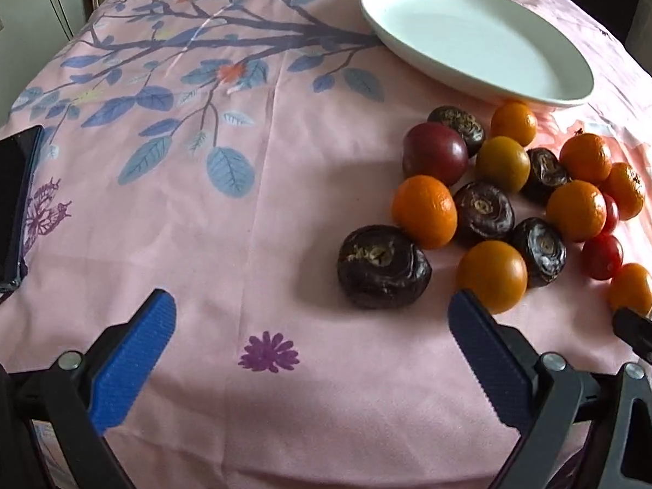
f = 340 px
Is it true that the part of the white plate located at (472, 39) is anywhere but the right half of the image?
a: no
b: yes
a
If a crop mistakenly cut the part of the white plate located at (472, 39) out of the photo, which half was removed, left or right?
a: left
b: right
b
